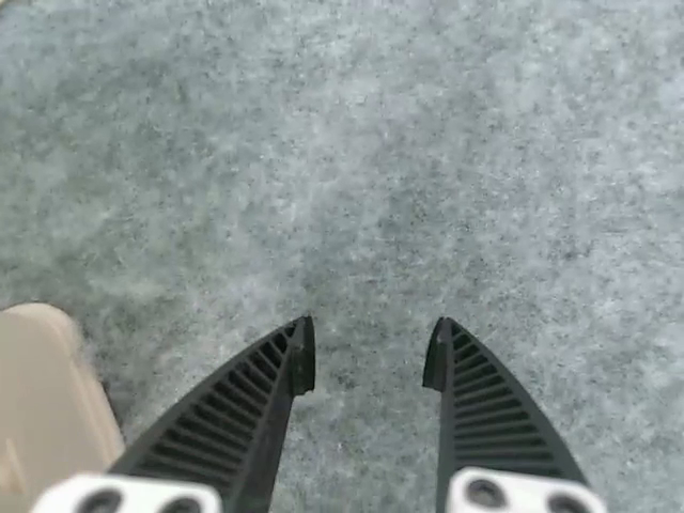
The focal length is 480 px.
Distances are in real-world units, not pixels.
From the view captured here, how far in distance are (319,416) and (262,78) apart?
11.8 centimetres

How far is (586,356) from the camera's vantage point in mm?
154

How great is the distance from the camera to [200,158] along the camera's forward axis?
0.552 ft

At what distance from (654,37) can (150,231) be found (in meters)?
0.19

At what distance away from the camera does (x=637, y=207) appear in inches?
6.47

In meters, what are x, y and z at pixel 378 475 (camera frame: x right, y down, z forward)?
(0.012, 0.067, 0.147)

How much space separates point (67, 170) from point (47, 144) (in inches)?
0.50

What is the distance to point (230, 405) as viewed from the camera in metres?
0.10

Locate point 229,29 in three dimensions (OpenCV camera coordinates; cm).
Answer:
(-4.0, -8.2, 17.9)

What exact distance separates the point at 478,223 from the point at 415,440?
0.07 m

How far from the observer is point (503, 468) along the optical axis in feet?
0.27

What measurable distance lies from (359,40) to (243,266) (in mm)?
93

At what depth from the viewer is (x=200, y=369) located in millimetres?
153

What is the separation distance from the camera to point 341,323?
0.513 ft

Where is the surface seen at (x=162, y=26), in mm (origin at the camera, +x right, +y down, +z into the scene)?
(-64, -83, 179)

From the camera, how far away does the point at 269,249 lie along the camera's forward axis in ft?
0.53

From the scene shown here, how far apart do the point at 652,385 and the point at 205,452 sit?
0.14 metres

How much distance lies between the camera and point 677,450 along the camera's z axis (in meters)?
0.15
